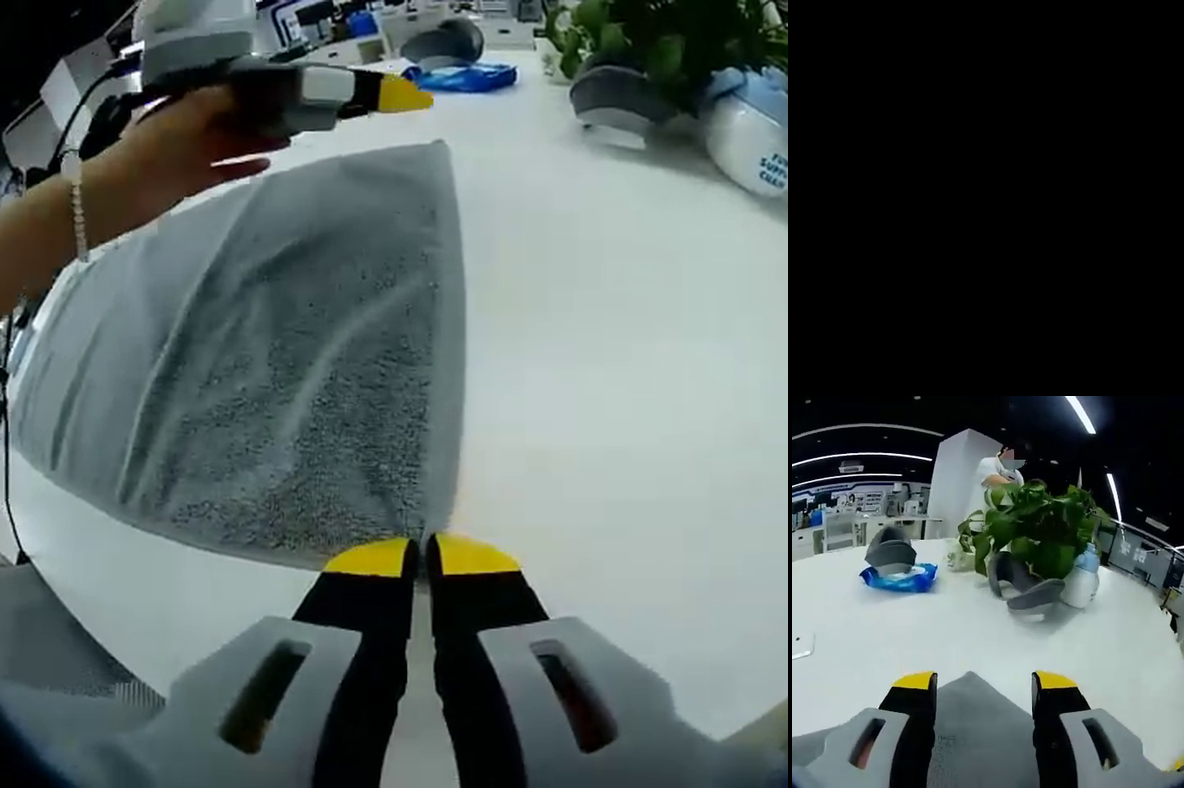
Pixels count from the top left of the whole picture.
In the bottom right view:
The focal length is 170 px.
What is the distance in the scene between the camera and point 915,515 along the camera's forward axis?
2713 millimetres

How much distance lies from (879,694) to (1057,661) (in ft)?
0.743

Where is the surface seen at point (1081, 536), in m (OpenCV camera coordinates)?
(0.208, -0.126, 0.333)

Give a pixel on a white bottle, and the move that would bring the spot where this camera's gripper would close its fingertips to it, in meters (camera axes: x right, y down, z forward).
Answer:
(1080, 581), offset (0.205, -0.078, 0.221)

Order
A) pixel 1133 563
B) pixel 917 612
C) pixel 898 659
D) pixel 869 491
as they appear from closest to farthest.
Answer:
pixel 898 659 → pixel 917 612 → pixel 869 491 → pixel 1133 563

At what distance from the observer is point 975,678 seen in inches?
6.84

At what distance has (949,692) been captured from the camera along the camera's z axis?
0.498ft

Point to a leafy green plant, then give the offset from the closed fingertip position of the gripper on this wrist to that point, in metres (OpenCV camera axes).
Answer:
[1034, 530], offset (0.094, -0.178, 0.209)

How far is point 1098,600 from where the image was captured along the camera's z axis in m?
0.467

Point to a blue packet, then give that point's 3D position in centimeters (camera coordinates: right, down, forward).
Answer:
(899, 575), at (-17.6, -3.2, 31.2)

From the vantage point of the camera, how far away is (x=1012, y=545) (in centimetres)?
34.0

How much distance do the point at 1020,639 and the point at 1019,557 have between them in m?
0.169

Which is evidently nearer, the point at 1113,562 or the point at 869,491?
the point at 869,491

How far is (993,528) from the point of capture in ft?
1.163

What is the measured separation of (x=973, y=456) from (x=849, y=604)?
125.55 inches

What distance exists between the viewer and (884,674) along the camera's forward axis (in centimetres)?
14.9

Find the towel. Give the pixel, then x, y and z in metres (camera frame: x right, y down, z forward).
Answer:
(973, 723), at (-0.014, 0.119, 0.124)

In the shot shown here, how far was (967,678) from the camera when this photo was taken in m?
0.172

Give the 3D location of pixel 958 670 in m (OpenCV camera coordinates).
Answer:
(-0.034, 0.089, 0.181)

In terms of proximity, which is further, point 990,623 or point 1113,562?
point 1113,562

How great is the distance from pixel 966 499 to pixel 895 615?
9.457 ft
